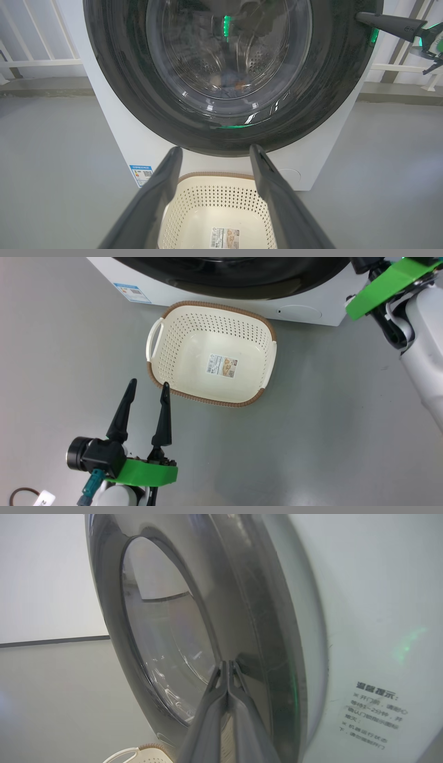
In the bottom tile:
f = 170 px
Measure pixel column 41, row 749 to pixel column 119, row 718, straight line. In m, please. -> Around 0.256 meters, point to point.
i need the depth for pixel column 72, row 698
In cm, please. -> 74.2 centimeters or so.
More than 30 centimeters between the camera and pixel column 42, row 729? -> Yep
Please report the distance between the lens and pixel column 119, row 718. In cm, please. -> 65.3 centimeters.
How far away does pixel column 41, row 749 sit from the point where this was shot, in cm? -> 52.7 centimeters from the camera.
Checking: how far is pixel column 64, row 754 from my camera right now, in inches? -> Looks like 20.3 inches.
